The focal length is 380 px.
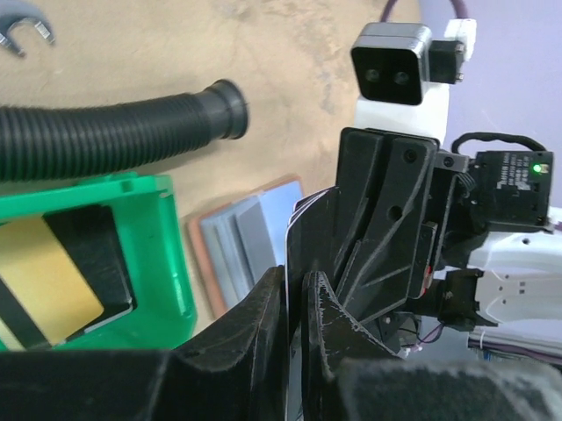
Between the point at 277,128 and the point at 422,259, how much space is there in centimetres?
25.8

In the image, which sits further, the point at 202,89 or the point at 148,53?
the point at 202,89

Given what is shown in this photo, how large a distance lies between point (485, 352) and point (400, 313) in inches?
13.36

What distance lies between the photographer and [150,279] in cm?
30.6

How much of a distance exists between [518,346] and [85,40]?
0.875m

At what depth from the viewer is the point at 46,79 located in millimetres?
276

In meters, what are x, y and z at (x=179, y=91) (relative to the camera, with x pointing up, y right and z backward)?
(0.106, -0.089, -0.347)

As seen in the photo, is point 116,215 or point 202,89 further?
point 202,89

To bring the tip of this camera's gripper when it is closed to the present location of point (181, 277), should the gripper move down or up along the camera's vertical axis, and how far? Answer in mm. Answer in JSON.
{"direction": "down", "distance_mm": 26}

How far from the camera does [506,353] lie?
743 millimetres

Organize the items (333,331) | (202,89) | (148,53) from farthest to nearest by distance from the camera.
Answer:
(202,89), (148,53), (333,331)

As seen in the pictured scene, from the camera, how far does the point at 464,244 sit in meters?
0.308

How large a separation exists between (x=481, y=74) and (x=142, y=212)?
27.14 inches

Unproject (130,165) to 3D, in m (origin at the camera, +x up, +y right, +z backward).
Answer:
(0.032, -0.107, -0.282)

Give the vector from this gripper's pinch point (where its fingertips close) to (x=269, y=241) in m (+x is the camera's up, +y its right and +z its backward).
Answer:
(-0.007, -0.018, -0.251)

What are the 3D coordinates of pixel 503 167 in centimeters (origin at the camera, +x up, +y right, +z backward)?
(3.1, 16.1, -25.7)

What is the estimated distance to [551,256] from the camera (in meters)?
0.295

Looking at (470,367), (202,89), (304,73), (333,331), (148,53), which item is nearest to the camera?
(470,367)

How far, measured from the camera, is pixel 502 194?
0.254 meters

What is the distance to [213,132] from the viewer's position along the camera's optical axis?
0.320 metres

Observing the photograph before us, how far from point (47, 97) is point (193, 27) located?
146mm

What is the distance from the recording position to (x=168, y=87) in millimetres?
338

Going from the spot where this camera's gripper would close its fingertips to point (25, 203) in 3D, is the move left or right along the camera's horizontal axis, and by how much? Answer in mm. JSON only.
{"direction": "left", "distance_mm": 133}

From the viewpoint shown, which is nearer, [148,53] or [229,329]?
[229,329]

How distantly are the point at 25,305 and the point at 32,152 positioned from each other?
10.2 centimetres

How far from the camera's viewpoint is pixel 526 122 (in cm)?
66.4

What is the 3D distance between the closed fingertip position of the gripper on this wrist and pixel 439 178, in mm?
125
